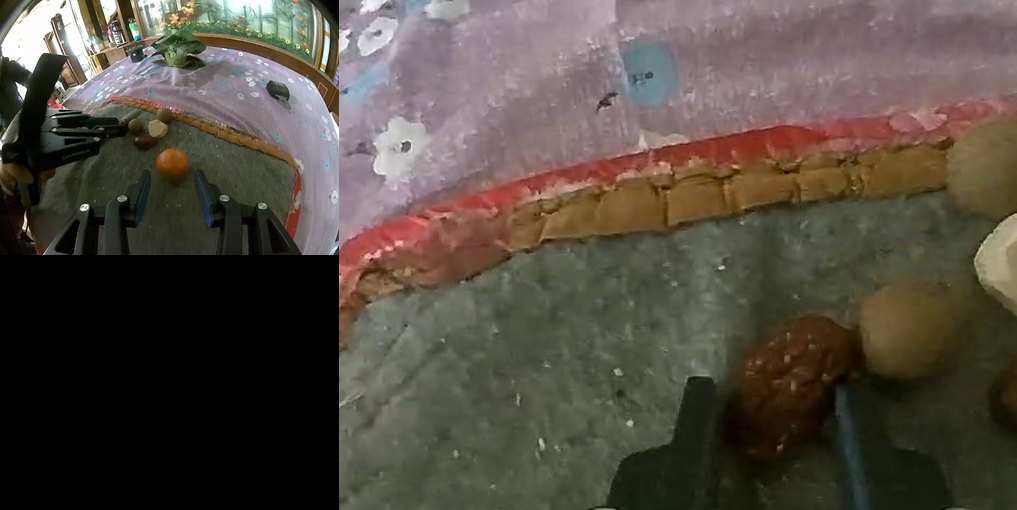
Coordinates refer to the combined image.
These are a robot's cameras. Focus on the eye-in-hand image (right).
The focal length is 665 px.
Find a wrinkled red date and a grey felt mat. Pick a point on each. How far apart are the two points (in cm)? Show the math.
Wrinkled red date: pixel (792, 382), depth: about 12.4 cm
Grey felt mat: pixel (504, 421), depth: about 13.2 cm
Gap across the image: about 6.3 cm
Depth gap = 13.2 - 12.4 = 0.8 cm
Straight-line distance = sqrt(gap across the image^2 + depth gap^2) = sqrt(6.3^2 + 0.8^2) = 6.4 cm
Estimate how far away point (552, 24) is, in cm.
20.6
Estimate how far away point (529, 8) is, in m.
0.213
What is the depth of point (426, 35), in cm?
21.0
